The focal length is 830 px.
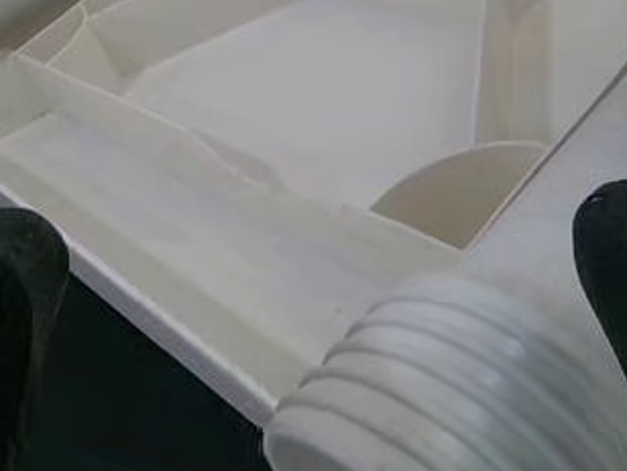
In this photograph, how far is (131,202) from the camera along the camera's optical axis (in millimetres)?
275

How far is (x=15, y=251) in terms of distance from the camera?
0.08 m

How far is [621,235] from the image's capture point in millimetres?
92

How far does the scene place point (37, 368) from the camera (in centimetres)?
9.2

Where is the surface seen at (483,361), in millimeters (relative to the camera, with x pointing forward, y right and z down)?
(107, 21, 15)

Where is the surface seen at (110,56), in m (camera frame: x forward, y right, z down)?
(0.354, -0.089, -0.078)

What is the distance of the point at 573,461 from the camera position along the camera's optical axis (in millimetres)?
102

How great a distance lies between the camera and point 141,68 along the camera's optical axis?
0.36m

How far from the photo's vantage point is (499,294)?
0.11 m

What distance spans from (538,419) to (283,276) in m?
0.13

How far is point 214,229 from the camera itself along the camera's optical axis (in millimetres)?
248

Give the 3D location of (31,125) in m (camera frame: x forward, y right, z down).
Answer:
(0.344, -0.120, -0.046)

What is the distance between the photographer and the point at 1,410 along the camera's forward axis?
0.08 m
